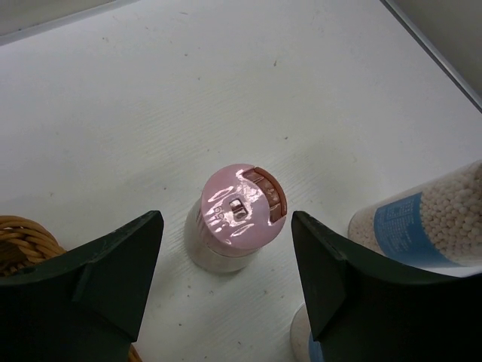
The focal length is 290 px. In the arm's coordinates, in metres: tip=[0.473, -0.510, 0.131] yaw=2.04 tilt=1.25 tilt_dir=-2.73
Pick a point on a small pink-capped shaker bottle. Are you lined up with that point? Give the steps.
Small pink-capped shaker bottle: at (238, 215)
Going straight down, the gripper lands at: (226, 217)
Error right in the image ≈ 0.004 m
Error up in the image ≈ 0.000 m
Image right, in the arm's axes = (cos(yaw), sin(yaw)) = (cos(2.04), sin(2.04)) = (-0.452, 0.892)
Image up, in the arm's axes = (-sin(yaw), cos(yaw)) = (-0.892, -0.452)
Move = error right · image right + error up · image up = 0.004 · (-0.452, 0.892) + 0.000 · (-0.892, -0.452) = (-0.002, 0.004) m
New position = tip + move = (0.473, -0.510) + (-0.002, 0.004) = (0.471, -0.506) m
Length of the move = √((-0.002)² + 0.004²) = 0.004 m
Lined up (within 0.02 m)? 0.004 < 0.02, so yes
